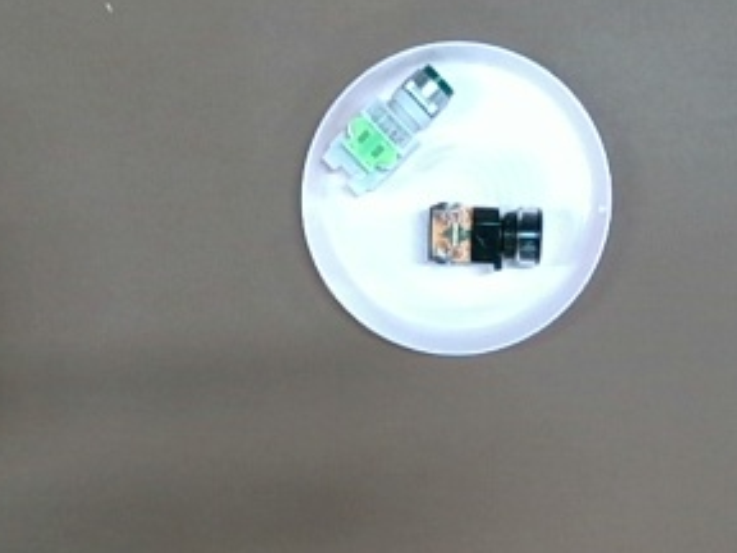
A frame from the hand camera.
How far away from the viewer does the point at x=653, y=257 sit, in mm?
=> 602 mm
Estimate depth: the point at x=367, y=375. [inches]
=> 24.6 in
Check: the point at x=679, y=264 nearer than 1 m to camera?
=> Yes
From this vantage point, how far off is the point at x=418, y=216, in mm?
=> 613 mm
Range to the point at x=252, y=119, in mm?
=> 619 mm
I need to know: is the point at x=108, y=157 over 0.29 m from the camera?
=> Yes
